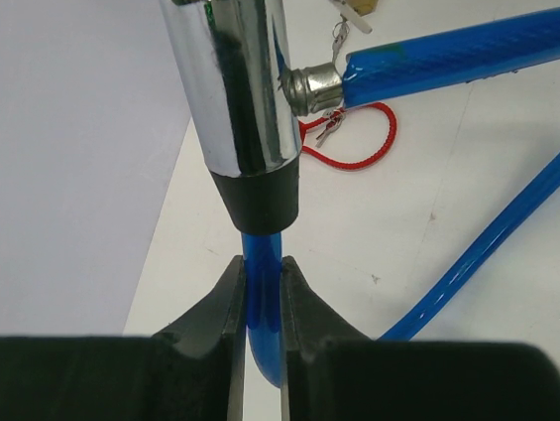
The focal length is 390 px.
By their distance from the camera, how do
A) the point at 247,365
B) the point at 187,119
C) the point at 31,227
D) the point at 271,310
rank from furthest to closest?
1. the point at 187,119
2. the point at 31,227
3. the point at 247,365
4. the point at 271,310

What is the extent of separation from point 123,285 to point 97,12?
39.8 cm

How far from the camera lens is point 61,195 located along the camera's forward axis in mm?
530

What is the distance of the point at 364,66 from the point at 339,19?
0.353 meters

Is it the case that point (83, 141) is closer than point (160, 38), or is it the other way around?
point (83, 141)

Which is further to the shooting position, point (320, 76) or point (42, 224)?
point (42, 224)

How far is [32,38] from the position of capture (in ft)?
1.561

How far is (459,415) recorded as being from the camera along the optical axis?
0.030 m

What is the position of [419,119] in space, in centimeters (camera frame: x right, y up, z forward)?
(10.5, 6.8, 29.3)

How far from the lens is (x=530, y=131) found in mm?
231

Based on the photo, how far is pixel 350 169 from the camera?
0.328m

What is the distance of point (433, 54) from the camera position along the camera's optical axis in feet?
0.283

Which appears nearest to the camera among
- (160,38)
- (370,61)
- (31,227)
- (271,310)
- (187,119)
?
(370,61)

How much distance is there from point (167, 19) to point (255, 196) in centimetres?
4.2

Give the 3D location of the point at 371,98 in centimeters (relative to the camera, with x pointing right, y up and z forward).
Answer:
(2.1, 2.6, 9.0)

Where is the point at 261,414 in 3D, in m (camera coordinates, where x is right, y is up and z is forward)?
(-0.017, -0.183, 0.341)

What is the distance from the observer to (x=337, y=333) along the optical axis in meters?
0.077

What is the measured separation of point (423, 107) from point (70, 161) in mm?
464

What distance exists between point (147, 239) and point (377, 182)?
0.431m

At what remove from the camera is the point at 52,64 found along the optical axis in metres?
0.494

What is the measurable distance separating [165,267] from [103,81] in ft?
0.906

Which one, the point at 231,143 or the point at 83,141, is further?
the point at 83,141

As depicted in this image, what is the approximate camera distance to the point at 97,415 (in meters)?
0.029
